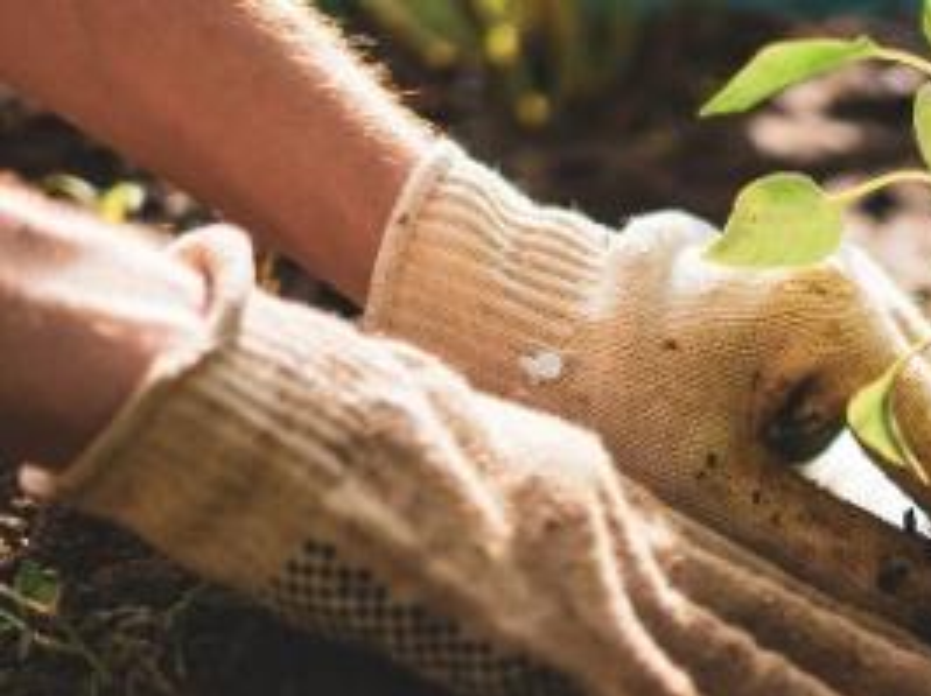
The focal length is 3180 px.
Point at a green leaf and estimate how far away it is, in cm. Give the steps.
Position in the image: (785, 71)
Endpoints: (701, 110), (869, 40)
Span in pixels = √((869 − 701)² + (110 − 40)²) = 182 px
Real span ≈ 4.3 cm
Distance = focal length × real span / span in pixels = 3180 × 4.3 / 182 = 75.1 cm
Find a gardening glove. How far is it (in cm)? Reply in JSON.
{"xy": [733, 393], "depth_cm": 85.3}
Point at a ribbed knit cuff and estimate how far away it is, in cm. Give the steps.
Position in the image: (218, 431)
Endpoints: (162, 547), (285, 306)
Span in pixels = √((285 − 162)² + (547 − 306)²) = 271 px
Real span ≈ 6.3 cm
Distance = focal length × real span / span in pixels = 3180 × 6.3 / 271 = 73.9 cm
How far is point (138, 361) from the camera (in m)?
0.746
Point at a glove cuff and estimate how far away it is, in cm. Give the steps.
Position in the image: (484, 271)
Endpoints: (393, 211), (575, 330)
Span in pixels = √((575 − 393)² + (330 − 211)²) = 217 px
Real span ≈ 5.9 cm
Distance = focal length × real span / span in pixels = 3180 × 5.9 / 217 = 86.5 cm
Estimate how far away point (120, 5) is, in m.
0.887
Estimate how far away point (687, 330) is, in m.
0.851
